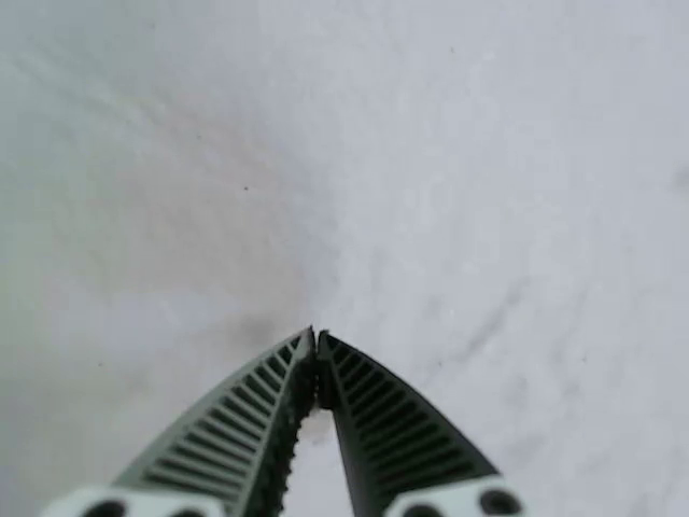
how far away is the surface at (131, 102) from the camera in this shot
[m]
0.133m
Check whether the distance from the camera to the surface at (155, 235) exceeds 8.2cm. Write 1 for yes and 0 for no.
1
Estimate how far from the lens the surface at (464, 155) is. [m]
0.134m
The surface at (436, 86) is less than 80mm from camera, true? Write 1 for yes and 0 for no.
0
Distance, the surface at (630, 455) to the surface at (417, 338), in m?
0.072m
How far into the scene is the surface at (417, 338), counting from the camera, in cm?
13.9cm
